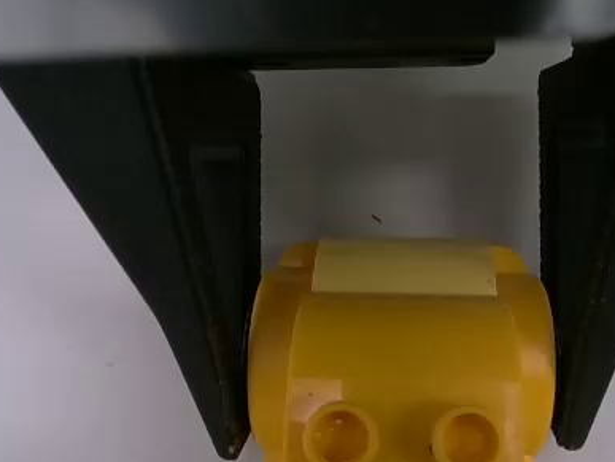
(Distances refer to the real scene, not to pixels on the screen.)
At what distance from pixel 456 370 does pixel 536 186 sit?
3.01 inches

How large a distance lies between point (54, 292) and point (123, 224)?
0.067m

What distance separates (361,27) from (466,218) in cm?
9.6

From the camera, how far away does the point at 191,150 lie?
0.097 m

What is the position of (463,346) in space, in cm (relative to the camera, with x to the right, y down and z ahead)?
(2.2, 1.6, 8.4)

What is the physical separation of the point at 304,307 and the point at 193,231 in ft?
0.065

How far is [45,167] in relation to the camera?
160 millimetres

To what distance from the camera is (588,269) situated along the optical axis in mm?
89

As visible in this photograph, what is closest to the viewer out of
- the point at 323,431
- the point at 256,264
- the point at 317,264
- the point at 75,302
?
the point at 323,431

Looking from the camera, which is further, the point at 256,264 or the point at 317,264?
the point at 256,264

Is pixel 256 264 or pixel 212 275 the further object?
pixel 256 264

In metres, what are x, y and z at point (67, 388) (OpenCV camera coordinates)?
(-0.052, 0.035, 0.142)

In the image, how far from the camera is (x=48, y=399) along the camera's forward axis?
0.142 metres

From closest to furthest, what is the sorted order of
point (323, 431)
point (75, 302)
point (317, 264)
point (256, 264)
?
point (323, 431), point (317, 264), point (256, 264), point (75, 302)

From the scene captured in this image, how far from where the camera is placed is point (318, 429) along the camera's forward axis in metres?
0.081

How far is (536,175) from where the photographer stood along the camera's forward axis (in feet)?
0.476

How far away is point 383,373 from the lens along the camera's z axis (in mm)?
83

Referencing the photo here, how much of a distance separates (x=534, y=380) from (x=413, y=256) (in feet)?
0.090

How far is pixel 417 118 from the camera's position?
15.3 cm

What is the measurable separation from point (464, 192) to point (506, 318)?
0.063m

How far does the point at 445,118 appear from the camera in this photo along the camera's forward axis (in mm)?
153

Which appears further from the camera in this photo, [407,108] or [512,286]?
[407,108]

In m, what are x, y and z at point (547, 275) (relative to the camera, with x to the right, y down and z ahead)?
(0.043, 0.008, 0.107)
